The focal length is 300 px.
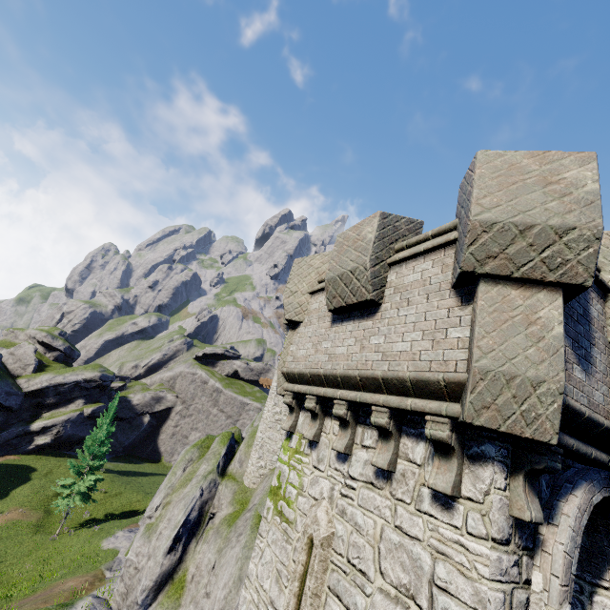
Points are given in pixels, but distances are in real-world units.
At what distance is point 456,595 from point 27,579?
36674 millimetres

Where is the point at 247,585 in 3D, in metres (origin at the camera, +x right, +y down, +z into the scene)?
(-1.17, 5.71, 6.20)

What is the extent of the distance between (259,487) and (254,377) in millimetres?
48913

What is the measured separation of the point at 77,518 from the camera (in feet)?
111

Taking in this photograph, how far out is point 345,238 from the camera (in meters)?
6.50

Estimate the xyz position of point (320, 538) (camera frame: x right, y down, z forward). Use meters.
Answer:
(0.25, 3.77, 4.94)

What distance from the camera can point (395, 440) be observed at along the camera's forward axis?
4.54 m

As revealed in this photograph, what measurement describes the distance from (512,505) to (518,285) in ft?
8.21

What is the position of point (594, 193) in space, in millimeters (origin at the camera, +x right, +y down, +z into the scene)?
(3392, -1302, 3576)

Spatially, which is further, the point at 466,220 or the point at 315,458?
the point at 315,458

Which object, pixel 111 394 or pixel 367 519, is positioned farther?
pixel 111 394

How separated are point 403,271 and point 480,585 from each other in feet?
13.5

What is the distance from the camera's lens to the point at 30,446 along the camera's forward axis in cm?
4184

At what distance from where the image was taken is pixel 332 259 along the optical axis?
6621 mm

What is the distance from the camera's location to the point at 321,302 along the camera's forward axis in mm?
7355

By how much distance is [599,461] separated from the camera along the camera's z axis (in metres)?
3.88

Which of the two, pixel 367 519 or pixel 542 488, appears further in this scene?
pixel 367 519

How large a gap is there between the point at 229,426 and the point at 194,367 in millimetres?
15010

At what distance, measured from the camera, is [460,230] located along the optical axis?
4.32m

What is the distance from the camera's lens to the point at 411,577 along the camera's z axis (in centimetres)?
370

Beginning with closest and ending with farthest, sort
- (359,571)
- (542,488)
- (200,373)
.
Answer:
1. (542,488)
2. (359,571)
3. (200,373)

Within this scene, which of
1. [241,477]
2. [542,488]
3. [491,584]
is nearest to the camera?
[491,584]

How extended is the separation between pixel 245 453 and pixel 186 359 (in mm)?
50715
